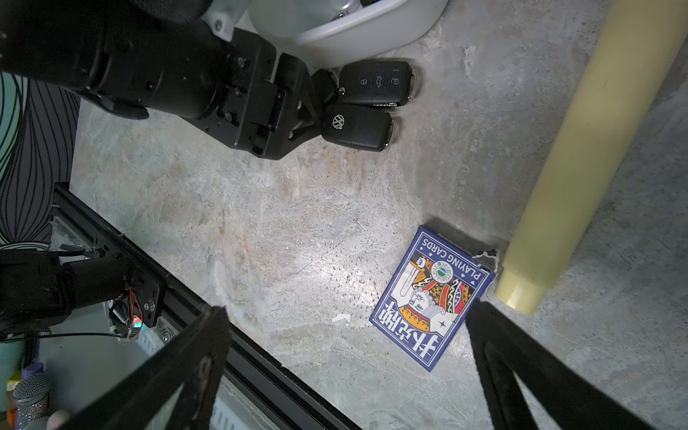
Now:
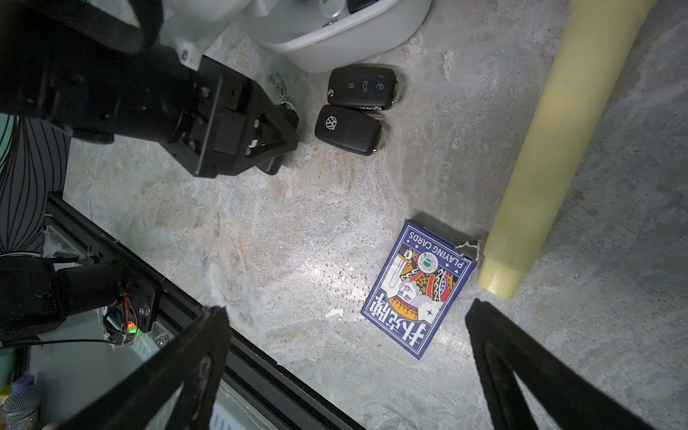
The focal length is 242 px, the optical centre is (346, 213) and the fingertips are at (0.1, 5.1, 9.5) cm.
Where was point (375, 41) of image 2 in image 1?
[391, 34]
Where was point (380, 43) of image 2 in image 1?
[395, 37]
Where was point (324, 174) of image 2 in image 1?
[333, 174]
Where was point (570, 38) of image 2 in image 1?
[609, 32]
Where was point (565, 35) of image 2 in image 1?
[603, 29]
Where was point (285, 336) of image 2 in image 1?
[290, 338]
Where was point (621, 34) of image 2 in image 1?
[671, 29]
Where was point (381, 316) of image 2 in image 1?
[390, 325]
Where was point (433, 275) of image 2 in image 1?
[447, 285]
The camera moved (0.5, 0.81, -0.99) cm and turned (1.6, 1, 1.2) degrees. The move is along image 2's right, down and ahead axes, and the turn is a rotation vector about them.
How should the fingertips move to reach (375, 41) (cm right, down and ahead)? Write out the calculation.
Match in image 1: (391, 34)
Lens distortion: small
Without the rotation = (391, 34) rotated by (-1.6, -1, -1.2) degrees = (382, 44)
Disparity in x = 382 - 375 = 7 px, too small to triangulate
Estimated depth: about 20.3 cm
Right of the camera: about 2.5 cm
Down from the camera: about -13.5 cm
From the fingertips = (right, down, depth) - fingertips = (2.5, -13.5, 20.3) - (0.1, 5.1, 9.5) = (2.4, -18.6, 10.8) cm
Between the fingers? no
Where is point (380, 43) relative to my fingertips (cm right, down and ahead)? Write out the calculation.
Match in image 1: (395, 37)
Lens distortion: small
Without the rotation = (395, 37) rotated by (-1.6, -1, -1.2) degrees = (386, 47)
Disparity in x = 386 - 380 = 6 px, too small to triangulate
Estimated depth: about 20.8 cm
Right of the camera: about 2.9 cm
Down from the camera: about -13.6 cm
From the fingertips = (right, down, depth) - fingertips = (2.9, -13.6, 20.8) - (0.1, 5.1, 9.5) = (2.8, -18.7, 11.3) cm
Between the fingers? no
